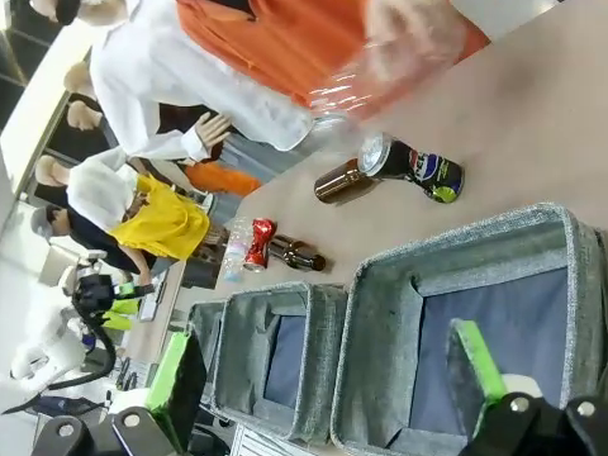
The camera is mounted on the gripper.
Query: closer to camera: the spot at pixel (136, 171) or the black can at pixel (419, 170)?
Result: the black can at pixel (419, 170)
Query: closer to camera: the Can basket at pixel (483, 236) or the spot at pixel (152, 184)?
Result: the Can basket at pixel (483, 236)
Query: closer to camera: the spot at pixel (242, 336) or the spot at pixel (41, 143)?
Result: the spot at pixel (242, 336)
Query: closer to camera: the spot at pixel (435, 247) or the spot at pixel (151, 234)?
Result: the spot at pixel (435, 247)
